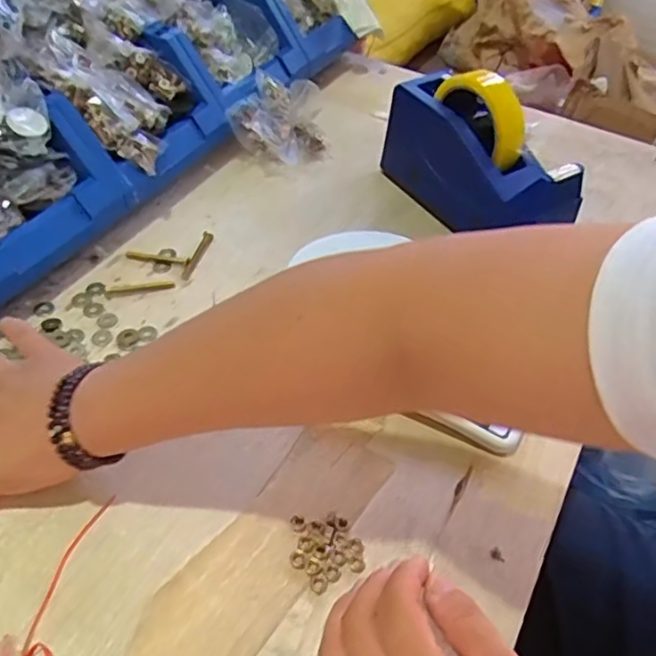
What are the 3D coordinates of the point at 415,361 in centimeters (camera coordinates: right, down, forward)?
(3.9, 1.5, 28.1)

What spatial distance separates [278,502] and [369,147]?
0.44 meters

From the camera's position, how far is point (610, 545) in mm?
512

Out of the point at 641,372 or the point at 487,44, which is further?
the point at 487,44

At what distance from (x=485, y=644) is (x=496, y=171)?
39.2 centimetres

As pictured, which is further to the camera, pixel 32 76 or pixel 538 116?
pixel 538 116

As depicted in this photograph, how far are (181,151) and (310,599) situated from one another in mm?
424

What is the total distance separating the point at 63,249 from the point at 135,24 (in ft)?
0.80

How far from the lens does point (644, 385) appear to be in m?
0.21

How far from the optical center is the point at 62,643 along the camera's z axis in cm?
35.1

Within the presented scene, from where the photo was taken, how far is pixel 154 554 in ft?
1.27

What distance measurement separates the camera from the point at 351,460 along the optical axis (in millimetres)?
439

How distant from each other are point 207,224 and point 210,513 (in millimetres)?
297

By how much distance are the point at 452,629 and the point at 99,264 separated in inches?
16.36

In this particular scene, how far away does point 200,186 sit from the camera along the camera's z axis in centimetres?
64.2

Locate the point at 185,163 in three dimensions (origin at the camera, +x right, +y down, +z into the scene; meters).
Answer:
(-0.137, -0.159, 0.613)

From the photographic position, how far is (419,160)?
61.8cm

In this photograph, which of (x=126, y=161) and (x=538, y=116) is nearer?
(x=126, y=161)

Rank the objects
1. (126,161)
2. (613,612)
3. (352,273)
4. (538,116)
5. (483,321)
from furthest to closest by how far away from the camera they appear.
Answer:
1. (538,116)
2. (126,161)
3. (613,612)
4. (352,273)
5. (483,321)

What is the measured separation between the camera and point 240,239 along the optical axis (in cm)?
59.3

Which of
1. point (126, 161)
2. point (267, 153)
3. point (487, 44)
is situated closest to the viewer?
point (126, 161)

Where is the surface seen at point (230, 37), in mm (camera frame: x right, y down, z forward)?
(-114, -340, 745)

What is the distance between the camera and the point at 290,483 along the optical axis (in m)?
0.42
